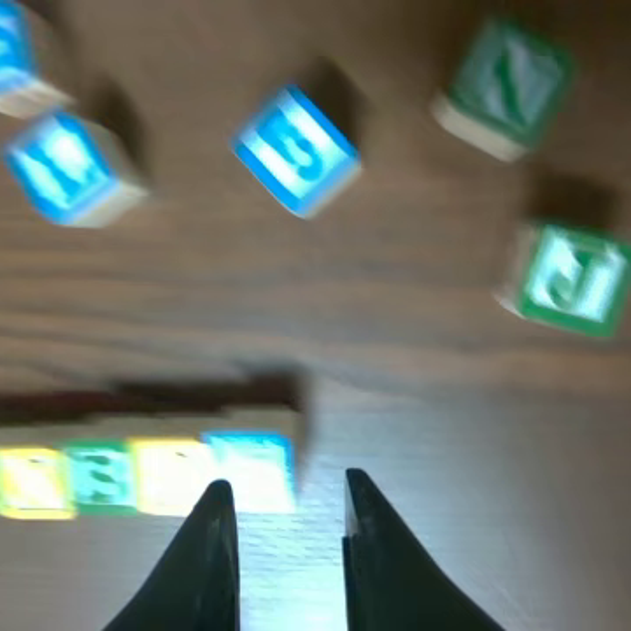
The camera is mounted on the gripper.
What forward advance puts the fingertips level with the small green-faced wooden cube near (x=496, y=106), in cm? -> around 11.7 centimetres
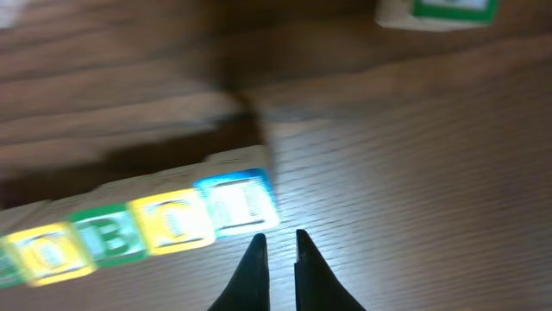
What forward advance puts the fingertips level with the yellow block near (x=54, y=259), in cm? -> around 2.5 centimetres
